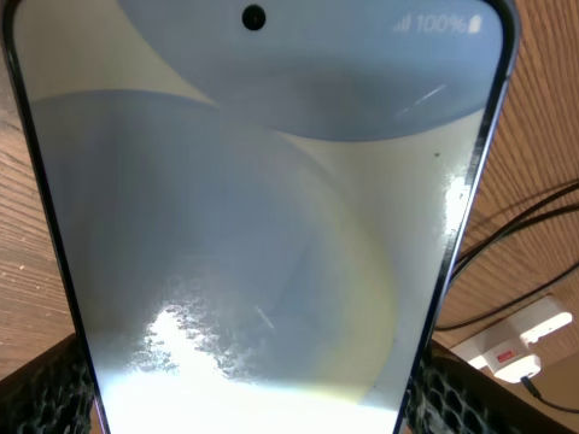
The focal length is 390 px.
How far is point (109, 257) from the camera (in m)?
0.074
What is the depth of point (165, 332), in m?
0.080
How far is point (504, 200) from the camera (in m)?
0.283
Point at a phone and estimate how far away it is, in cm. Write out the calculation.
Location: (259, 133)
Opposite edges: (47, 216), (466, 216)
Apparent span = 466 - 47 = 419 px
Physical span ≈ 7.4 cm
Depth = focal length * physical span / apparent span = 390 * 7.4 / 419 = 6.9 cm
